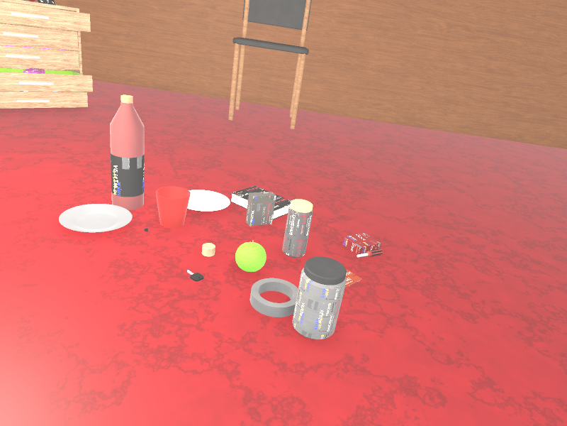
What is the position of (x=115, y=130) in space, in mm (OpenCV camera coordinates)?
(-444, -216, 1082)

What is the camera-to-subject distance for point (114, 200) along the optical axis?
3.824 ft

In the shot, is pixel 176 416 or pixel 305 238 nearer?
pixel 176 416

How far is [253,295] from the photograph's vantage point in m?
0.84

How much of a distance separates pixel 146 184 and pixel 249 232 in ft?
1.45

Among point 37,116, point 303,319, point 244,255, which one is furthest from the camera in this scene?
point 37,116

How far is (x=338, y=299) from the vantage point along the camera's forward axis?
751 millimetres

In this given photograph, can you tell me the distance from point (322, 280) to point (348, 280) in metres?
0.28

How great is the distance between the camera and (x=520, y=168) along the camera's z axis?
240.1 centimetres

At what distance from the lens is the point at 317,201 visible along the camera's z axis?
4.748 ft

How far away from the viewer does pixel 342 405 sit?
647mm

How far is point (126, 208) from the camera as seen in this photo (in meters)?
1.17

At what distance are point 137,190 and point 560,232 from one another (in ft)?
4.87

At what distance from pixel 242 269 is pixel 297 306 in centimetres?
21.2

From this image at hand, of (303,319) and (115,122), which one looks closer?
(303,319)

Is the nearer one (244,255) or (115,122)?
(244,255)

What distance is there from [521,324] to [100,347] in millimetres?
878

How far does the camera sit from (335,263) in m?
0.78

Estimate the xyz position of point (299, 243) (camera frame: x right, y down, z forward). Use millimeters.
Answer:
(40, 76, 1034)

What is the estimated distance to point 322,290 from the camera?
728 millimetres

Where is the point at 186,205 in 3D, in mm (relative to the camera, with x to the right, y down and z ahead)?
(-260, -20, 1103)

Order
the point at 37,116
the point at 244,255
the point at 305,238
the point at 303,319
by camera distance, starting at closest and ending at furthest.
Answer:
the point at 303,319 < the point at 244,255 < the point at 305,238 < the point at 37,116

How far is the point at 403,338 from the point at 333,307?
183 millimetres
